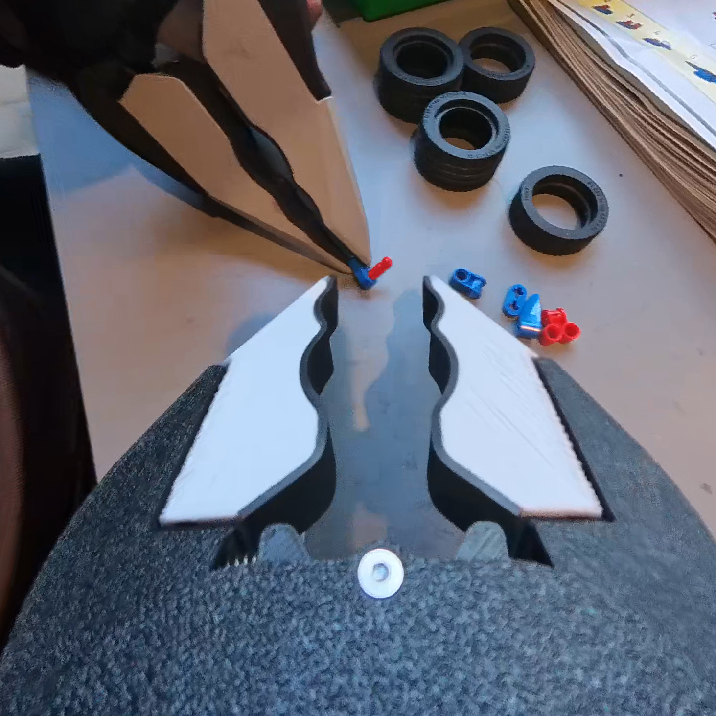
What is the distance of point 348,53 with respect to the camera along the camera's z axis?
210 mm

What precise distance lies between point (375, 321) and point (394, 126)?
4.38 inches

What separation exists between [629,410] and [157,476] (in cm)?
17.1

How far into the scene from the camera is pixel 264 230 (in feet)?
0.59

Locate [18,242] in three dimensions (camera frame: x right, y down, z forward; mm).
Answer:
(-243, -86, 295)

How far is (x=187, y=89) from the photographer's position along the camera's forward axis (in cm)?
13.0

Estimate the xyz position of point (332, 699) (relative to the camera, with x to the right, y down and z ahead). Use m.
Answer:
(-0.002, 0.035, 0.045)

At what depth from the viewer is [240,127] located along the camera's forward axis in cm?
14.6

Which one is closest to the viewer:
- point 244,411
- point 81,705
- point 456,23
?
point 81,705

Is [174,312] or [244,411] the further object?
[174,312]

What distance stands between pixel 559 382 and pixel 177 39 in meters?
0.17

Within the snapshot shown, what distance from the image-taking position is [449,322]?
0.11 metres

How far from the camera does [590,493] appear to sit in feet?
0.22

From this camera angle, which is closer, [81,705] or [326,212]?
[81,705]

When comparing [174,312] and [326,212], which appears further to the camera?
[174,312]

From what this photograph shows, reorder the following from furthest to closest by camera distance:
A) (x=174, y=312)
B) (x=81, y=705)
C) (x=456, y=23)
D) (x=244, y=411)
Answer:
(x=456, y=23)
(x=174, y=312)
(x=244, y=411)
(x=81, y=705)

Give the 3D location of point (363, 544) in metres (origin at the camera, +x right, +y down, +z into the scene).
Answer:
(0.003, 0.065, 0.147)

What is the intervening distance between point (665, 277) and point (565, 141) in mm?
89

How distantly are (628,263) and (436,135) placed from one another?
0.11 metres

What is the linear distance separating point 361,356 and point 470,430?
91mm

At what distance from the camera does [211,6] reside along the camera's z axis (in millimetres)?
113

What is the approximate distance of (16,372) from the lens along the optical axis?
0.23m

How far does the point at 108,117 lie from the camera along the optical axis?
142 mm
